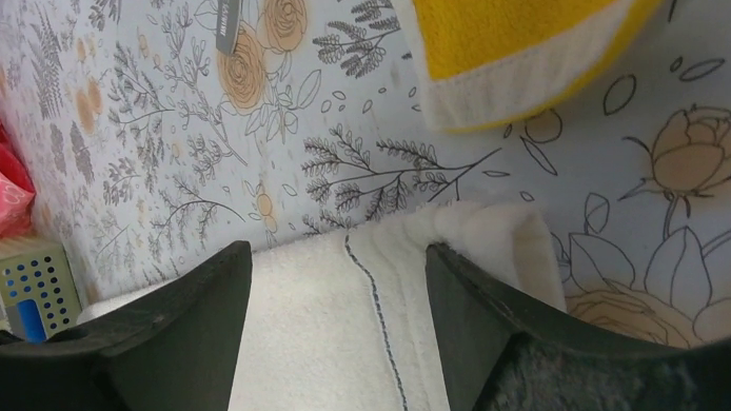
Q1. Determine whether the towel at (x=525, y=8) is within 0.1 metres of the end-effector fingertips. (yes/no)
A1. yes

